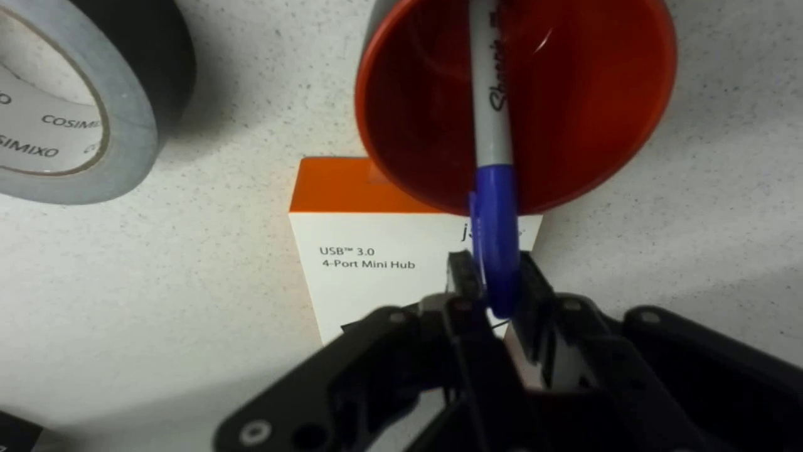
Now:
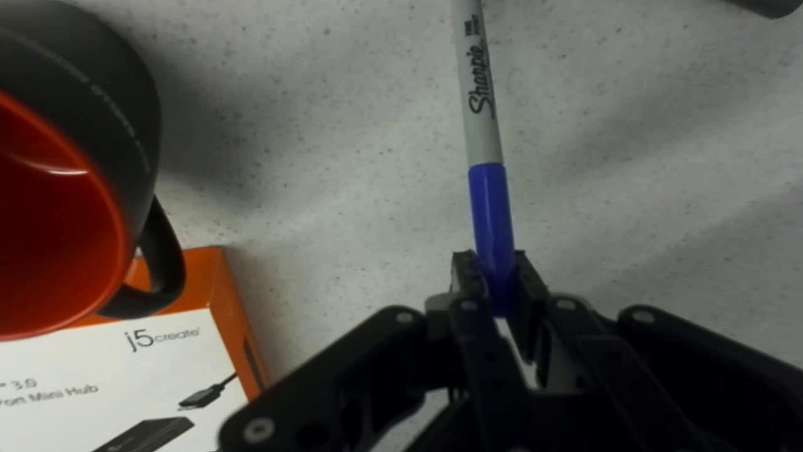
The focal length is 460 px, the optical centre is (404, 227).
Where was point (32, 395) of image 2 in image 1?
[365, 263]
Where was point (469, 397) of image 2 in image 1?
on the gripper
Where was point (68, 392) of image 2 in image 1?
[392, 265]
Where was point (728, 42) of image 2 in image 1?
out of view
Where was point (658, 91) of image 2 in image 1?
out of view
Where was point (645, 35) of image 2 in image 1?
out of view
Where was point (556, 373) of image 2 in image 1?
on the gripper
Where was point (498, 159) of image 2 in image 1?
moved
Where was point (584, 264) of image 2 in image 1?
out of view
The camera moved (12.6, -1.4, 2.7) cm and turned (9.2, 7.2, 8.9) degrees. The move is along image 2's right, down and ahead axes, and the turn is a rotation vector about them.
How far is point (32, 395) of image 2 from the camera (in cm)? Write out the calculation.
Same point in image 1: (365, 263)
Lens distortion: small
Without the rotation = (365, 263) rotated by (-9.2, -7.2, -8.9) degrees = (316, 351)
Disparity in x = 316 - 32 = 284 px
Pixels from centre = 316 - 404 = -88 px
Depth = (focal length × move right - pixels from centre × move ahead) / disparity = (460 × 12.6 - (-88) × 2.7) / 284 = (5796 - (-237.6)) / 284 = 6033.6 / 284 = 21.2 cm
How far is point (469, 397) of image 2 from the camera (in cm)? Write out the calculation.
Same point in image 1: it moves with the camera, so can't triangulate
Depth ≈ 8.8 cm
